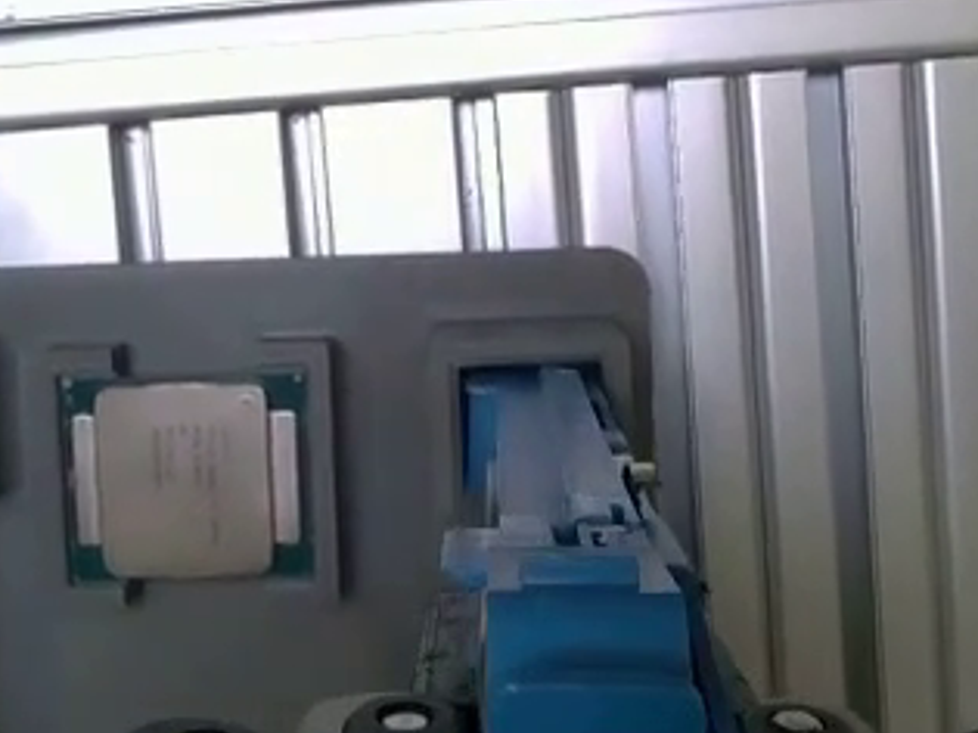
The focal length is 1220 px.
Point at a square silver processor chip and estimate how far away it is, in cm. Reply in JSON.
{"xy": [184, 448], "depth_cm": 26.0}
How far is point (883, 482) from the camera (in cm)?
28.0
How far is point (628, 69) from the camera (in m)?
0.28
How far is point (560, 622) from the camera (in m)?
0.11
